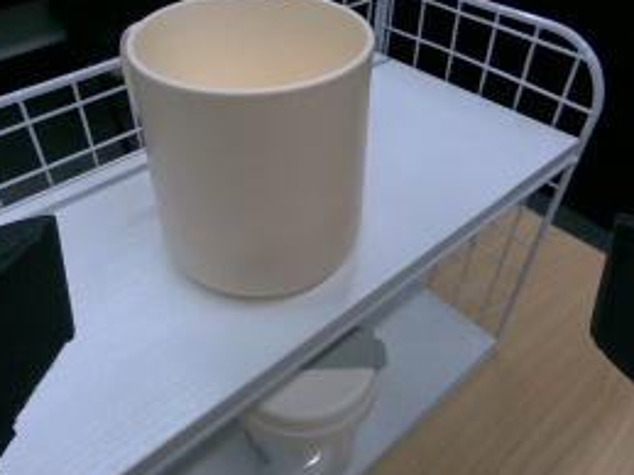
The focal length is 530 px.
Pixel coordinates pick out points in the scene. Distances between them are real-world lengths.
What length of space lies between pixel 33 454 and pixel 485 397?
1.089ft

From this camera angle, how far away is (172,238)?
0.650 ft

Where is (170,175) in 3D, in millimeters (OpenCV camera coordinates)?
(-48, -20, 171)

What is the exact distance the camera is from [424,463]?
365 millimetres

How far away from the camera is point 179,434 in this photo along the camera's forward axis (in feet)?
0.544

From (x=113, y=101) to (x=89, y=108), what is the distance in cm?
9.3

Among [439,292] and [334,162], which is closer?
[334,162]

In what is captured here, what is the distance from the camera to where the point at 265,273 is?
0.624 feet

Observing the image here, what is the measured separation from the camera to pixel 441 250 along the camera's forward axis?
0.237 metres

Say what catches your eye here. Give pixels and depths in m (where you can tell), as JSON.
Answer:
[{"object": "cream cup", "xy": [253, 135], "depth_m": 0.150}, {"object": "small clear jar", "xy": [307, 422]}]

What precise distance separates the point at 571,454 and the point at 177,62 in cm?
36.3

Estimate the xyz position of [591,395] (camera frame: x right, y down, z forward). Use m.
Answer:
(0.209, 0.121, 0.411)

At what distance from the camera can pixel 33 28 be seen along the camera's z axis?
1.688 metres

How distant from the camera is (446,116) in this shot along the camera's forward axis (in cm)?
30.5

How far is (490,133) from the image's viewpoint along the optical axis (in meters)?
0.293

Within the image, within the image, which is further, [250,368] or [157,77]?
[250,368]

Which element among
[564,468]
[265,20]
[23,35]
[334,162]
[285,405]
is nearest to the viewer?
[334,162]

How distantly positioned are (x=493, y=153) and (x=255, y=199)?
160 mm
